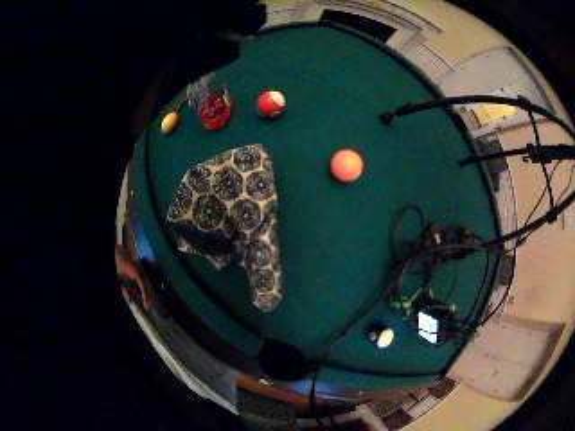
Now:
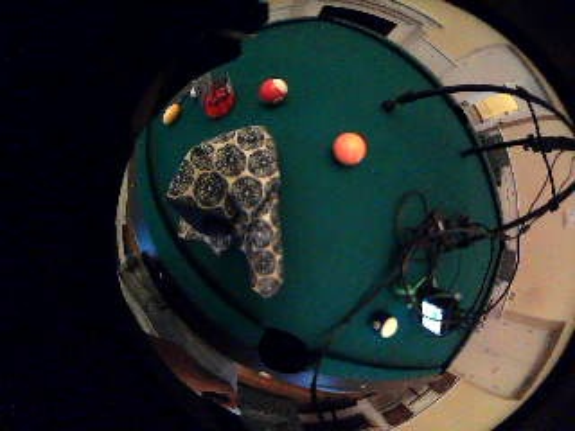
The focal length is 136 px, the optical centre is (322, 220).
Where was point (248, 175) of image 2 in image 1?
[246, 197]
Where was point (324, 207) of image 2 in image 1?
[321, 224]
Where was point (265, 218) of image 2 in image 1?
[263, 238]
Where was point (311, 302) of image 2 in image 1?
[309, 315]
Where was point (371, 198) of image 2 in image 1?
[368, 214]
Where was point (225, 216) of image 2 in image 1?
[224, 236]
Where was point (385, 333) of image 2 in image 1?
[382, 343]
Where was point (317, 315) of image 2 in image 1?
[314, 326]
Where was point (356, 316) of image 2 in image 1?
[353, 329]
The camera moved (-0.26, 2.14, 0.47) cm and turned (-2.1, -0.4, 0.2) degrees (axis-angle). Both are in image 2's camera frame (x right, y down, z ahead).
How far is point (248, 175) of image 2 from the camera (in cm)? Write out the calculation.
Match in image 1: (246, 197)
Lens distortion: too large to triangulate
Depth ~ 14.8 cm
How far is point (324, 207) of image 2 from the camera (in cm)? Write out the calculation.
Match in image 1: (321, 224)
Lens distortion: small
With the camera's turn undone = (321, 224) rotated by (2.1, 0.4, -0.2) degrees = (322, 219)
Parallax in y = 219 - 207 = 12 px
Pixels from centre = 219 - 220 = -1 px
Depth = (focal length * move down - pixels from centre * move ahead) / parallax = (136 * 2.14 - (-1) * 0.47) / 12 = (291.04 - (-0.47)) / 12 = 291.51 / 12 = 24.3 cm
